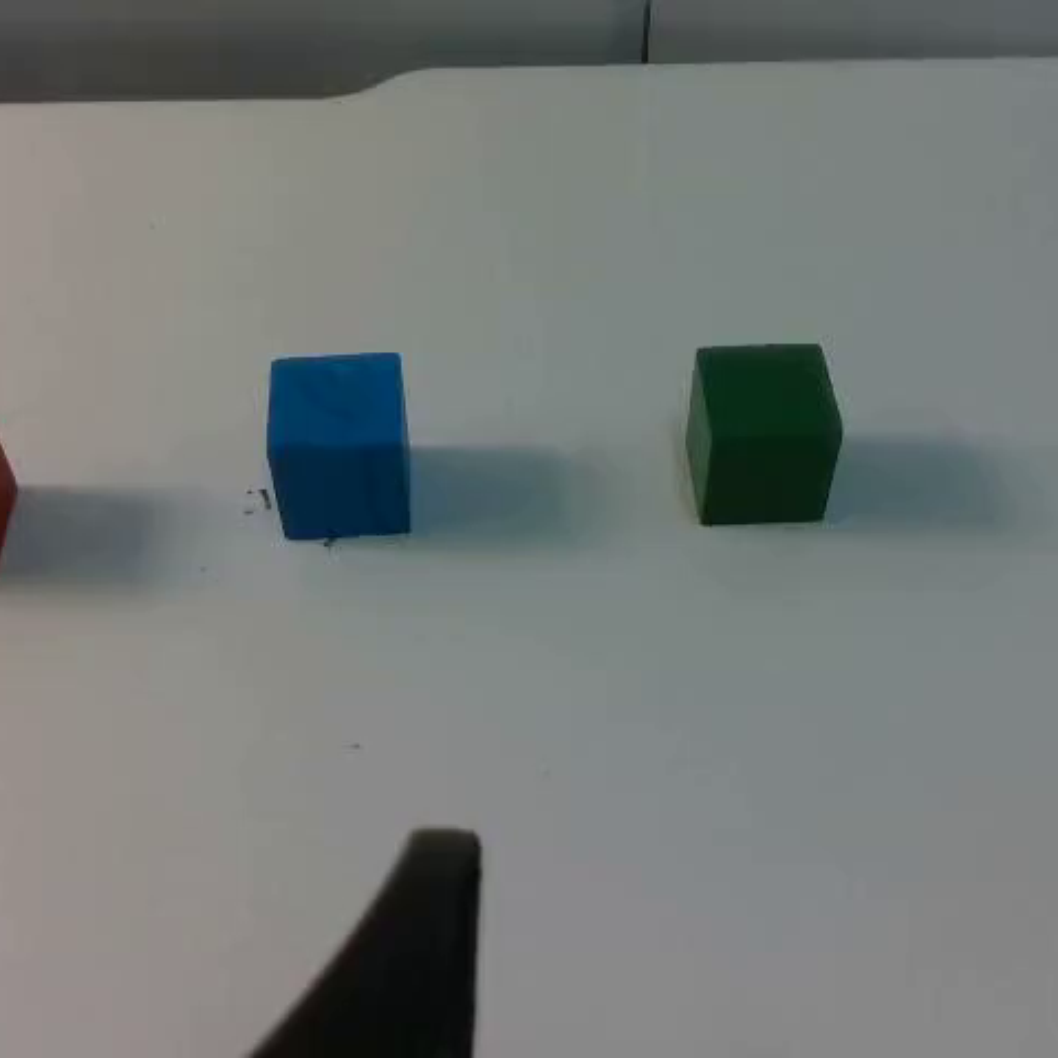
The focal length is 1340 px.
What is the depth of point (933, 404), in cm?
57.3
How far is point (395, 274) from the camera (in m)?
0.634
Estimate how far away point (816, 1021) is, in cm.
39.7
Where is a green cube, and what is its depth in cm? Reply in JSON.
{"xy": [761, 433], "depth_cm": 48.8}
